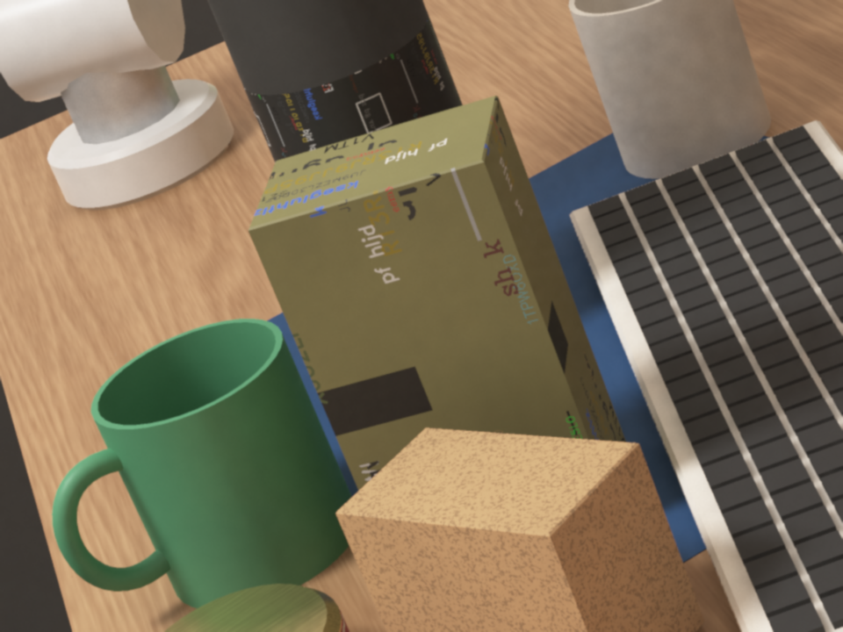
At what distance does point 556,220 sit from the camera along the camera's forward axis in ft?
4.088

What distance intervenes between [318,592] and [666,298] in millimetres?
240

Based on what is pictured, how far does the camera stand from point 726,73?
48.21 inches

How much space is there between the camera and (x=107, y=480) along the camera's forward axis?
3.817 feet

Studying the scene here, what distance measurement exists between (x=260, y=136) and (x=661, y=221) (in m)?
0.430

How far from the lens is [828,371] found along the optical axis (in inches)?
38.35

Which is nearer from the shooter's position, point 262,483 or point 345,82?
point 262,483

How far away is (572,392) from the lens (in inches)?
36.74

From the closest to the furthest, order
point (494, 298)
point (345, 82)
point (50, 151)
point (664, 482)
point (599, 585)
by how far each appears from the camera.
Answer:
point (599, 585) < point (494, 298) < point (664, 482) < point (345, 82) < point (50, 151)

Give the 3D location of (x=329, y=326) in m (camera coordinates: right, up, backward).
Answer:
(-0.034, -0.004, -0.930)

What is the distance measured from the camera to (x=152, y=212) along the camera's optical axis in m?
1.471

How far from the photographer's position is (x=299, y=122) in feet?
3.515

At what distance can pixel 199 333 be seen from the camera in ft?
3.430

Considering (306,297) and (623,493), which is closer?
(623,493)

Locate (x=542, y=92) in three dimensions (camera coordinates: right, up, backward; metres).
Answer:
(0.069, 0.128, -1.418)

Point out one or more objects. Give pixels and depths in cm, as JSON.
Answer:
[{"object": "mug", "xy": [212, 467], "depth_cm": 98.1}]

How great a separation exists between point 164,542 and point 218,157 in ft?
1.769

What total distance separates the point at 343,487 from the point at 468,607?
0.175 metres
